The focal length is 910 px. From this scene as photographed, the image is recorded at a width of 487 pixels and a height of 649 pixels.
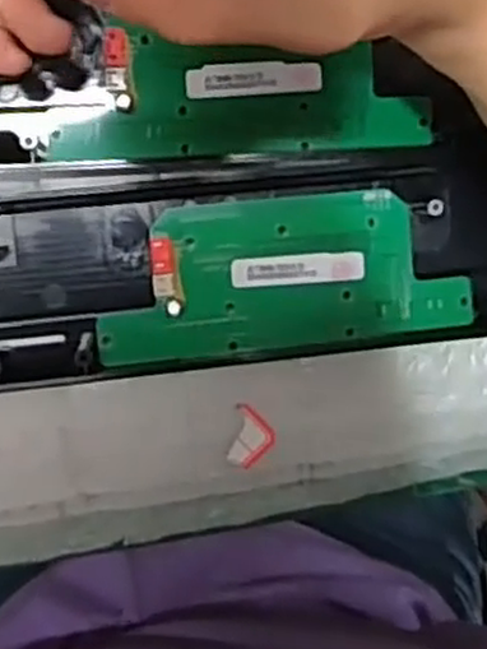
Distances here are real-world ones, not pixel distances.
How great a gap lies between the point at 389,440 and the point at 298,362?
48 millimetres

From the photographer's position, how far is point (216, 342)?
33.0 centimetres

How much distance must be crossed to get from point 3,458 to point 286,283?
122mm

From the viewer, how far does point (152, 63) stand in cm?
31.5

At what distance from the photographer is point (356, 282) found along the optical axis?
335mm

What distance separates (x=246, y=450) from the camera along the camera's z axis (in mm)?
348

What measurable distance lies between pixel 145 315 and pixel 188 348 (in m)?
0.019

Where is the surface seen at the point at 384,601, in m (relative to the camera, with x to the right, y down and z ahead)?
(0.071, 0.138, 0.465)

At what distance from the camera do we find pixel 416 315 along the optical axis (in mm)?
339

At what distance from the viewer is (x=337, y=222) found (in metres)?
0.331

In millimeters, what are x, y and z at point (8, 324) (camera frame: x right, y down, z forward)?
(-83, 0, 324)

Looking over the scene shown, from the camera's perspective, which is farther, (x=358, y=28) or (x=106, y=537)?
(x=106, y=537)

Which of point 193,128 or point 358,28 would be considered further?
point 193,128

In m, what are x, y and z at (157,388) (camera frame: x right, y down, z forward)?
(-0.032, 0.023, 0.340)

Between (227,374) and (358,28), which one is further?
(227,374)

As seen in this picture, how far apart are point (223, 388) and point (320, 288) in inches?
2.05

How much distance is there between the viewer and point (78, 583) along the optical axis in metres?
0.454

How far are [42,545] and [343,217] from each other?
0.545ft

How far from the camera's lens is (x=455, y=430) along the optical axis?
35.9 centimetres

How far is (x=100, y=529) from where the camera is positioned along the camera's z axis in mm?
348

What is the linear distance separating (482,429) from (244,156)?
0.472 feet
